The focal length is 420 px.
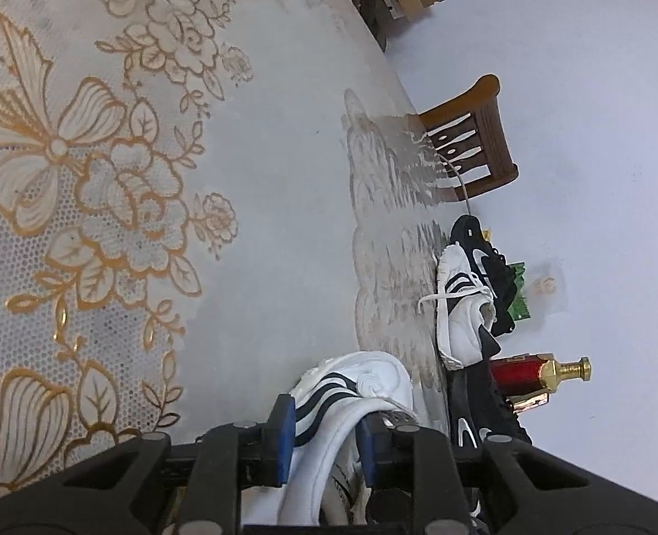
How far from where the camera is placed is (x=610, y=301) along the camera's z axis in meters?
1.041

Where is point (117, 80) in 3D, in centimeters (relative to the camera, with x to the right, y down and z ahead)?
(-8.8, -8.2, 14.9)

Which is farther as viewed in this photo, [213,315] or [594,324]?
[594,324]

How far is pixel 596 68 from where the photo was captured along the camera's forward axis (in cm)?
125.1

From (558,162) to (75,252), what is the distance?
4.802 feet

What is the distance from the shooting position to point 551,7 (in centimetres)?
141.0

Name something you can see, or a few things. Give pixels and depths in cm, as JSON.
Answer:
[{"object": "wooden chair", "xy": [476, 139], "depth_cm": 100.6}, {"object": "gold cap", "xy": [571, 370], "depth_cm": 69.1}]

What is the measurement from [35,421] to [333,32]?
46.9cm

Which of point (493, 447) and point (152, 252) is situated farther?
point (152, 252)

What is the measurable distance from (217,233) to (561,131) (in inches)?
57.72

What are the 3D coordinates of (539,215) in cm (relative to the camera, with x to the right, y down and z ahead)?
(68.2, -18.1, 123.1)

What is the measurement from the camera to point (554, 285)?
3.694ft

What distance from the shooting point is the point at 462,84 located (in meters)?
1.537

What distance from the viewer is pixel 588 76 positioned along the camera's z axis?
126.0 centimetres

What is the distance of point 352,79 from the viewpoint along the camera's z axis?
446 millimetres

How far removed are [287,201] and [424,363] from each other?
1.034ft

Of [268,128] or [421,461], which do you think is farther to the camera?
[268,128]

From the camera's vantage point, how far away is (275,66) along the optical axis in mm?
282
